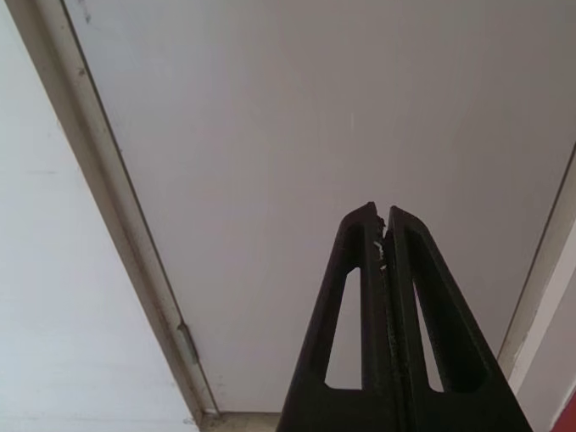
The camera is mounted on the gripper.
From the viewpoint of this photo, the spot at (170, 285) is 81.3 centimetres away.
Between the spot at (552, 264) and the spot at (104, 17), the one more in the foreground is the spot at (104, 17).
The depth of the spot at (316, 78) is 55.8 centimetres.
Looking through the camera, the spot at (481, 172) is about 62.3 centimetres away.
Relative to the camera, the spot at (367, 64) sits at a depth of 54.2 centimetres.
